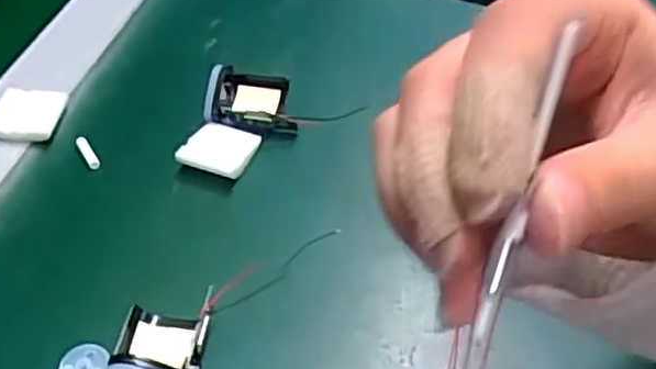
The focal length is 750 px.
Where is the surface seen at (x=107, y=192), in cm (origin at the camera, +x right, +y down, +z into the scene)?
(-11.6, 0.4, 38.7)

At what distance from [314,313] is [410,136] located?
0.188 metres

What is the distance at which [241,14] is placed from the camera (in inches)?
19.44

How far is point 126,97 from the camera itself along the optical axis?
0.435 metres

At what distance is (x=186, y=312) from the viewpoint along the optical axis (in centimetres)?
36.0

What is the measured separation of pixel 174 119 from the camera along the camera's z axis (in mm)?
428

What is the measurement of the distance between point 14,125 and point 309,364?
213 mm

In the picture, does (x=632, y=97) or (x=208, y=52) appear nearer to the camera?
(x=632, y=97)

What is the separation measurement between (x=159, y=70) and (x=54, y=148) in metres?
0.086

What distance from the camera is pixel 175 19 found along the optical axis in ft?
1.586

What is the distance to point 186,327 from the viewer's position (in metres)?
0.326

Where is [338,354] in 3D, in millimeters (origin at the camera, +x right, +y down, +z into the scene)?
(4, 72, 321)

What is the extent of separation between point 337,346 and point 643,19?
0.196 meters

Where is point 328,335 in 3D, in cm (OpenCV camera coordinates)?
(0.0, 6.5, 32.5)

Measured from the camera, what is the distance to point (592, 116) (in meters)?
0.178

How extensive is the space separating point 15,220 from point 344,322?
0.576 feet

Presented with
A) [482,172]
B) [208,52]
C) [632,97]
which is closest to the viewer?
[482,172]

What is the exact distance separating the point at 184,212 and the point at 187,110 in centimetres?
7.6

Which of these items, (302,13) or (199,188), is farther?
(302,13)

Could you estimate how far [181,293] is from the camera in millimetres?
362

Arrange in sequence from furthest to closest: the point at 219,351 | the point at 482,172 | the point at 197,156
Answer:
the point at 197,156, the point at 219,351, the point at 482,172

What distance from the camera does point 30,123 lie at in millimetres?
404

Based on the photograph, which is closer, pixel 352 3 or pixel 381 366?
pixel 381 366
